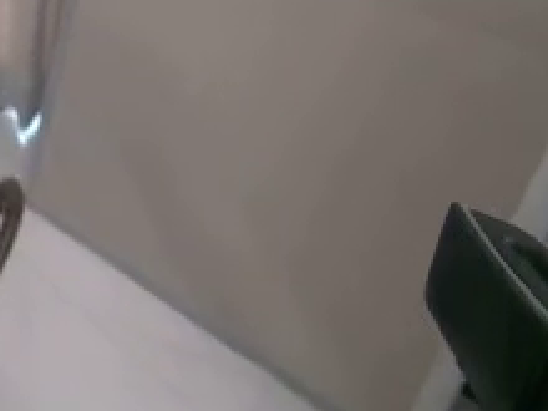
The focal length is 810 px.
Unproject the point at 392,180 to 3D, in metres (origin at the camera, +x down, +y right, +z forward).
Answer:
(-0.029, 0.139, 1.067)

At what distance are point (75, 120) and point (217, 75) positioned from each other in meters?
0.30

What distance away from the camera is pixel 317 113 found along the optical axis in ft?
3.62

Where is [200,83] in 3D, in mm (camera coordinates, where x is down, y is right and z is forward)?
(-176, -109, 1185)

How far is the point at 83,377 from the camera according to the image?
3.573 ft

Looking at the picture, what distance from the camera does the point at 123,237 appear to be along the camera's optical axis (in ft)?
4.31

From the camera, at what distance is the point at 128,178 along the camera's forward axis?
4.223 feet

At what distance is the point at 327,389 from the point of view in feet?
3.82

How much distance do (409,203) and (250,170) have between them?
9.00 inches

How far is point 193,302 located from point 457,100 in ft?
1.61

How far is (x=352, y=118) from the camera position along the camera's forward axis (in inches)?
42.37

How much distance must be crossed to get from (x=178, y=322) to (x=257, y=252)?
0.589 ft

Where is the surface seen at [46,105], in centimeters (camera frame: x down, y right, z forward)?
(-17.6, -39.4, 136.7)

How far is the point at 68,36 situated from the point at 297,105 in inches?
17.42

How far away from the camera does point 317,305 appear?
1.15 meters

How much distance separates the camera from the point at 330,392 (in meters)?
1.16

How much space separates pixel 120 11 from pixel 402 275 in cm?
57.7

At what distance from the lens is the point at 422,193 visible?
1049 millimetres
